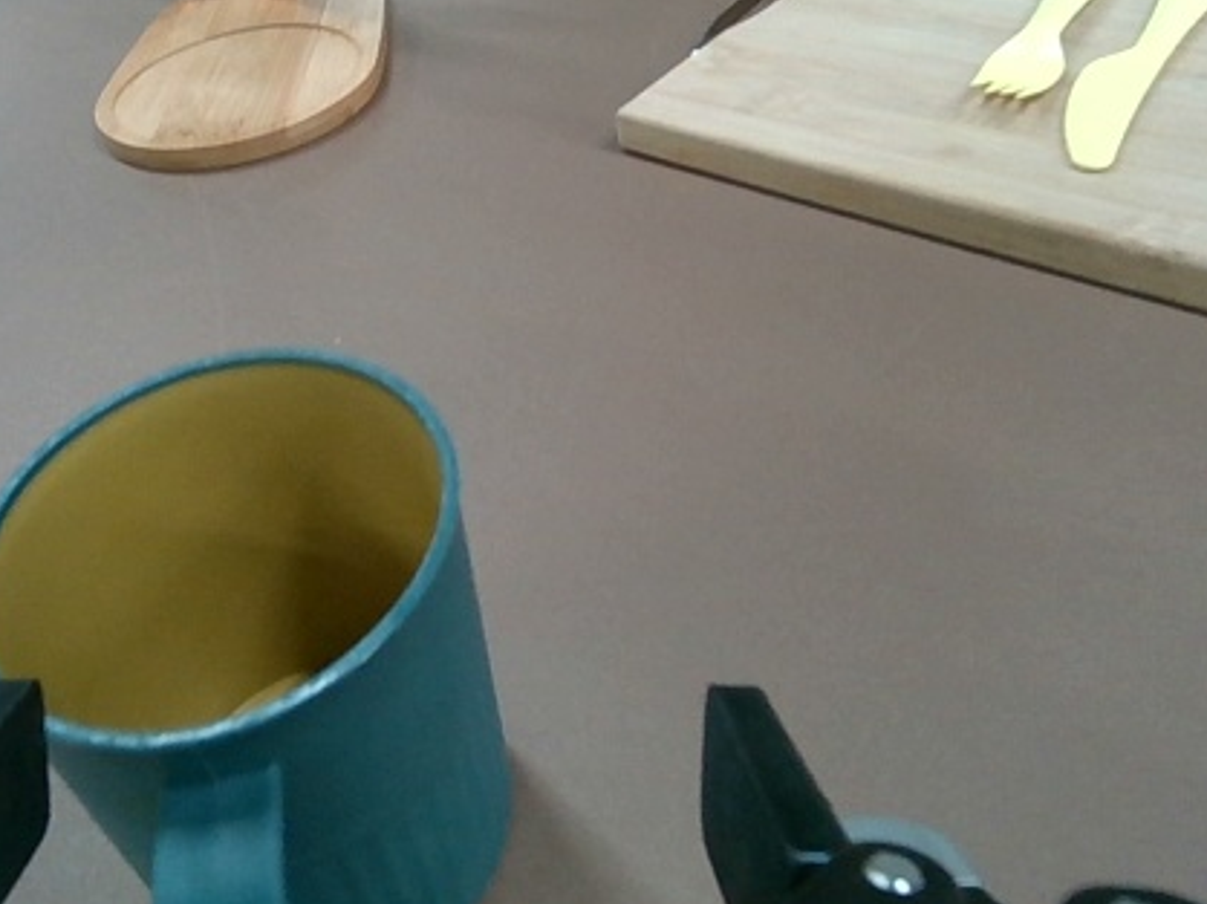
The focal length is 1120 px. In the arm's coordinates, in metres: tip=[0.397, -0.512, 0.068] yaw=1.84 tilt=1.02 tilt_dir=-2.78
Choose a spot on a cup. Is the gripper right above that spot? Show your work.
Cup: at (226, 573)
Where the gripper would land: (374, 747)
Error right in the image ≈ -0.043 m
Error up in the image ≈ 0.068 m
Image right, in the arm's axes = (cos(yaw), sin(yaw)) = (cos(1.84), sin(1.84)) = (-0.266, 0.964)
Image up, in the arm's axes = (-sin(yaw), cos(yaw)) = (-0.964, -0.266)
Move = error right × image right + error up × image up = -0.043 × (-0.266, 0.964) + 0.068 × (-0.964, -0.266) = (-0.054, -0.060) m
Goal = tip + move = (0.397, -0.512) + (-0.054, -0.060) = (0.343, -0.572) m
Length of the move = √((-0.054)² + (-0.060)²) = 0.081 m
Lined up (within 0.02 m)? 0.081 ≥ 0.02, so no
